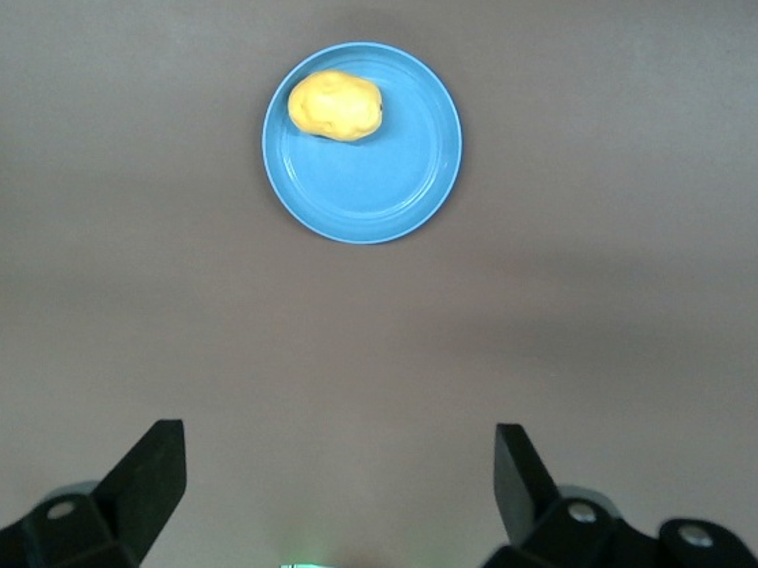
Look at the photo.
Move the end effector until it points at the light-blue plate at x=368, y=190 — how far in each direction, sideways and vertical? Give it in meters.
Answer:
right: 0.003 m / up: 0.070 m
Forward distance along the approach axis, fingertips to the light-blue plate? Give it in meters.
Answer:
~0.404 m
